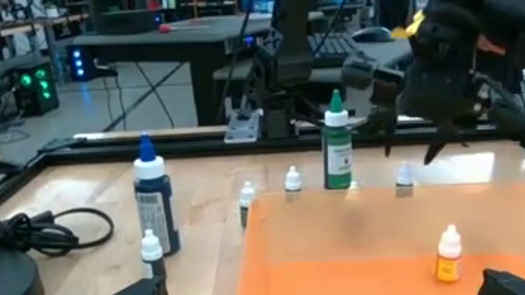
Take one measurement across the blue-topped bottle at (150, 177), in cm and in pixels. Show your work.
Real size ≈ 11.6 cm
Opposite edges: (144, 133), (162, 250)
Size in pixels = √((162 − 144)² + (250 − 133)²) = 118 px
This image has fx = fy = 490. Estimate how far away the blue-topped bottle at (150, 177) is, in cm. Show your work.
Depth = focal length × real size / size in pixels = 490 × 11.6 / 118 = 48.2 cm
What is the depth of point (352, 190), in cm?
41.6
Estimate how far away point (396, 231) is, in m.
0.429
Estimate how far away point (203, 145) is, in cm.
73.9
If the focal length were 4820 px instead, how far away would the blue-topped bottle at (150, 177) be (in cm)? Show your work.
Depth = focal length × real size / size in pixels = 4820 × 11.6 / 118 = 473.8 cm
